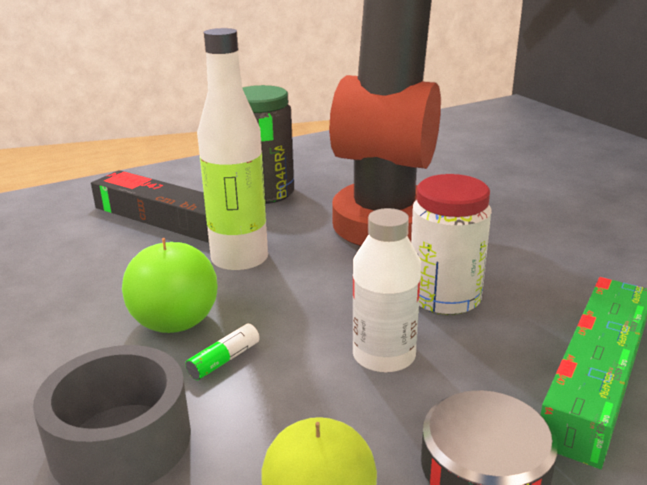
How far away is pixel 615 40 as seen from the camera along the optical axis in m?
1.02

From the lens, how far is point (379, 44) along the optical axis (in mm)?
668

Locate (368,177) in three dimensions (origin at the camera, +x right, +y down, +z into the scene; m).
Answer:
(0.047, -0.069, 0.718)

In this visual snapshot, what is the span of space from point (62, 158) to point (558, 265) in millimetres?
2960

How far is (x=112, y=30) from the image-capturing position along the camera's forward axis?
322.1cm

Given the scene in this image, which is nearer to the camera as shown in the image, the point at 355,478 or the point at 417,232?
the point at 355,478

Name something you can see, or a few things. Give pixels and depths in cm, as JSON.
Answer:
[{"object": "bottle", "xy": [230, 160], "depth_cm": 63.9}, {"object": "box", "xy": [596, 372], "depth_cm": 48.4}]

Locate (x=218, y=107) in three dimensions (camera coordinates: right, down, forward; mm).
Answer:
(-96, -124, 625)

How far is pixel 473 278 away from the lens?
59.8 centimetres

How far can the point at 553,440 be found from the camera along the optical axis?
433 mm

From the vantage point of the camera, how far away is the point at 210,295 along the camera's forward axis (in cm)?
58.4

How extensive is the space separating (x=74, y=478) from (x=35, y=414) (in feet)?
0.16

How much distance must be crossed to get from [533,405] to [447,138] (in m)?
0.59

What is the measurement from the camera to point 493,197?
2.754 feet

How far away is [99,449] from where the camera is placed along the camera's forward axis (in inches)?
16.66

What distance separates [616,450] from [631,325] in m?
0.11

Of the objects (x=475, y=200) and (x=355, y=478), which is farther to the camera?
(x=475, y=200)

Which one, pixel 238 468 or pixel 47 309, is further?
pixel 47 309
